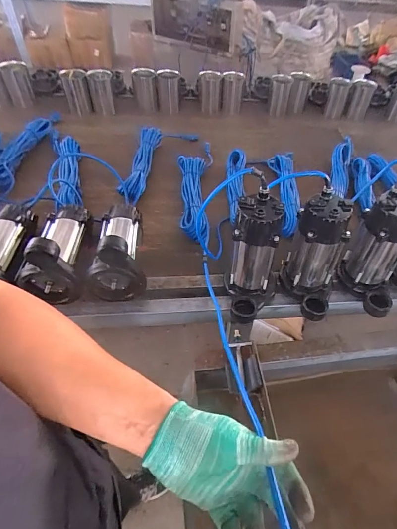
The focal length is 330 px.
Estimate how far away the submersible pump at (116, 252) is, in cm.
75.2
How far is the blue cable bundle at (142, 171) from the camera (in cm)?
103.6
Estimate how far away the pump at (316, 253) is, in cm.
69.6
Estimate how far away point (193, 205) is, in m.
0.933
